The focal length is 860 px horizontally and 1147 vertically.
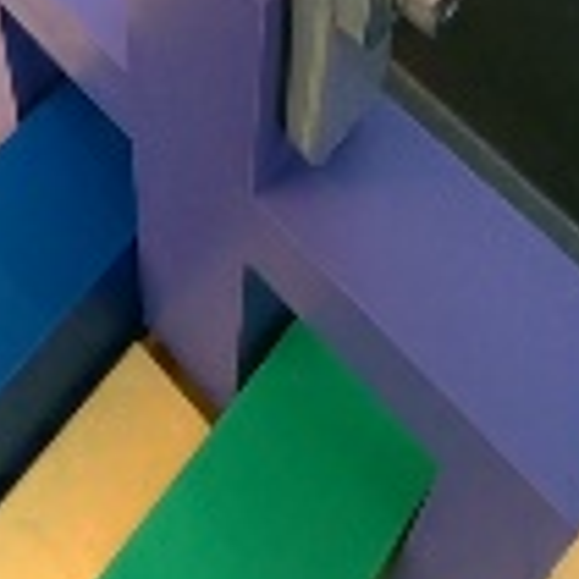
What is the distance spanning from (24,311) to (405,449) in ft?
0.266

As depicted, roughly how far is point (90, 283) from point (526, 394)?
9.2 centimetres

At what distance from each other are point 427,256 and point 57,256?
0.273ft

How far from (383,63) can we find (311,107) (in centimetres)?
1.6

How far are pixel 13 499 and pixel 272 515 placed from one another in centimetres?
6.2

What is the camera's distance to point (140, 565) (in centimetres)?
16.0

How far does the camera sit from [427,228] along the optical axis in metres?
0.148

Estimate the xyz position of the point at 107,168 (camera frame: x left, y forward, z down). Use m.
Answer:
(0.042, 0.195, -0.021)

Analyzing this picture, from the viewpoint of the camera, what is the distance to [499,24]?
28.7 cm

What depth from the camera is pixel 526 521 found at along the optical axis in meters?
0.138

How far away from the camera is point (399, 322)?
14.1 centimetres

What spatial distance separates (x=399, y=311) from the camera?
141 millimetres

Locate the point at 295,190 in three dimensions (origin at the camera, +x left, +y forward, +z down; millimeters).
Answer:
(-1, 150, -13)

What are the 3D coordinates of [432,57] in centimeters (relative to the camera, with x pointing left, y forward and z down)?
(-5.0, 30.6, -6.2)

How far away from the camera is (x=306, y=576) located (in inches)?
6.42

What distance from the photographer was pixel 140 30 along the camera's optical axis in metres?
0.146

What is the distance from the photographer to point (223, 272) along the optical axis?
0.557ft
